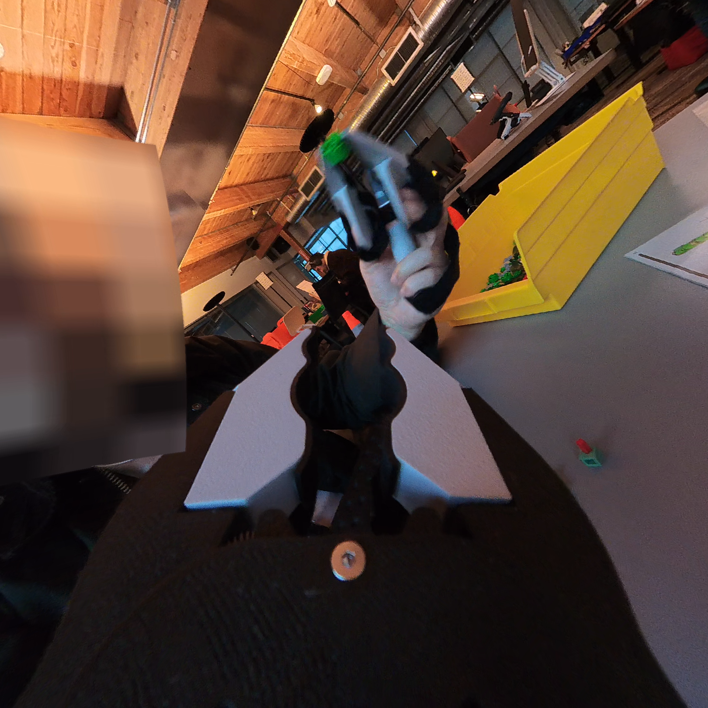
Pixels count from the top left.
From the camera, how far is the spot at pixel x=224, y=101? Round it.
About 2.85 metres.
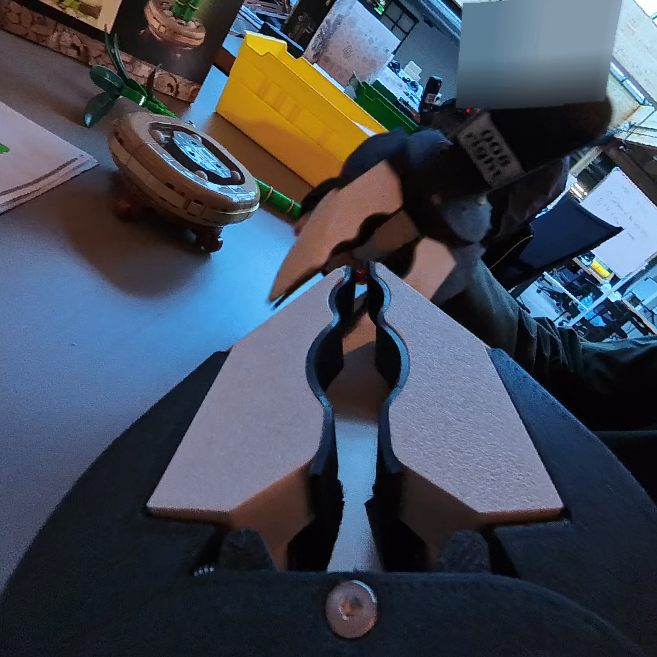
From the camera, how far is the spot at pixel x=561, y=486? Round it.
About 0.07 metres.
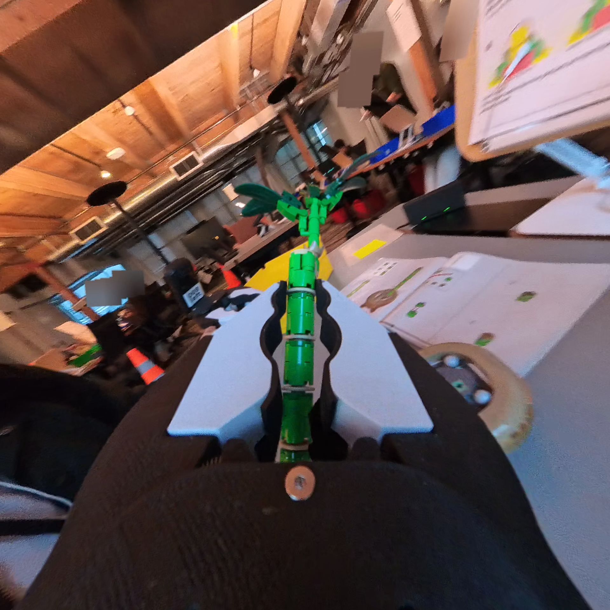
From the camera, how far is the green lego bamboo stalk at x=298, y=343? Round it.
About 0.14 metres.
